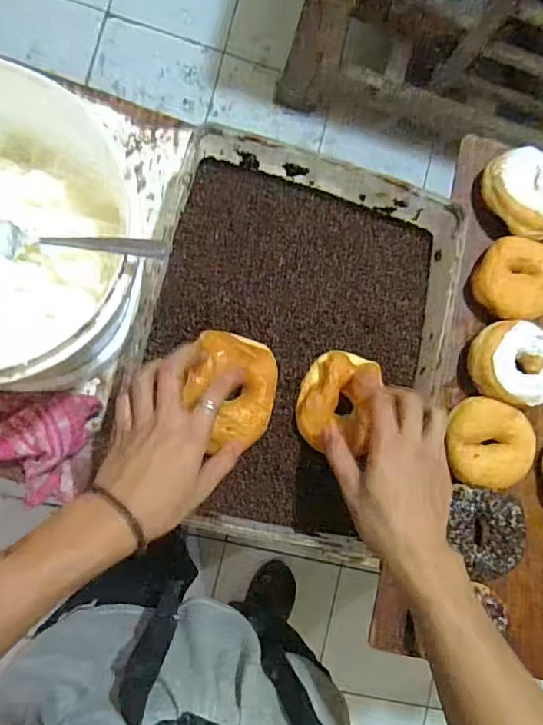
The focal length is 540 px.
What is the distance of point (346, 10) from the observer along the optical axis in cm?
129.9

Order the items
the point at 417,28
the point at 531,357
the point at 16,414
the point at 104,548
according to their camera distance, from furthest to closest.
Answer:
the point at 417,28 > the point at 531,357 > the point at 16,414 > the point at 104,548

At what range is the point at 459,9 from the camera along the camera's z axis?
122.4 centimetres

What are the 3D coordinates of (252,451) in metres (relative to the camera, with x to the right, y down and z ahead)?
(-0.018, 0.086, 0.515)

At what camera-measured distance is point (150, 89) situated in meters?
1.48

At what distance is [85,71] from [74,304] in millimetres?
1267

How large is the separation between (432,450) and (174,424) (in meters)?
0.21

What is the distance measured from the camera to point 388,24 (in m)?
1.30

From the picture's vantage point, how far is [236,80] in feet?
5.01

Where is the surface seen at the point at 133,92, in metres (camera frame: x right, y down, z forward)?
(-0.362, -0.700, 1.470)

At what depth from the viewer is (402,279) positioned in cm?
57.7

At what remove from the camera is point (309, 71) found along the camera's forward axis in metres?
1.42

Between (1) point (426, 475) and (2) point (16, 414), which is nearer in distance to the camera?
(1) point (426, 475)

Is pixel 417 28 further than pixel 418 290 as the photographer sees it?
Yes

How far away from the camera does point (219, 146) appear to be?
555 millimetres

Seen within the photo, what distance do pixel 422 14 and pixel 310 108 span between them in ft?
1.13

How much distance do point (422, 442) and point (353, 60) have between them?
1.23 metres

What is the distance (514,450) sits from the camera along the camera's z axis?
552mm

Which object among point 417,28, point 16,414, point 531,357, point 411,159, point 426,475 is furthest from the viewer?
point 411,159

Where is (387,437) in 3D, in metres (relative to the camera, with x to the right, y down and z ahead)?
(0.094, 0.061, 0.437)

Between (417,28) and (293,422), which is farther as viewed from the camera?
(417,28)

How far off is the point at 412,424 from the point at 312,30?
1230 millimetres

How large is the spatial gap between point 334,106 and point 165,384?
4.186 feet
